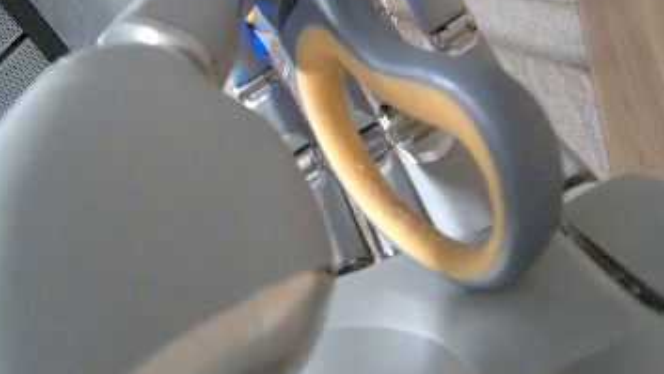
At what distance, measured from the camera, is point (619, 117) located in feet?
1.643

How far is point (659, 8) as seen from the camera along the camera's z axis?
399mm

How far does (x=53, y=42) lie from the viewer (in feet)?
4.698

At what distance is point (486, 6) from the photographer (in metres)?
0.787

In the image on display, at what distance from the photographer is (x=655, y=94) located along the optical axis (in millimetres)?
407

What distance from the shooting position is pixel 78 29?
1.388 metres

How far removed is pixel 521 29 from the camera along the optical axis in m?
0.738

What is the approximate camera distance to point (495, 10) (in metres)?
0.777

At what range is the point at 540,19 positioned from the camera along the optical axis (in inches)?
29.22
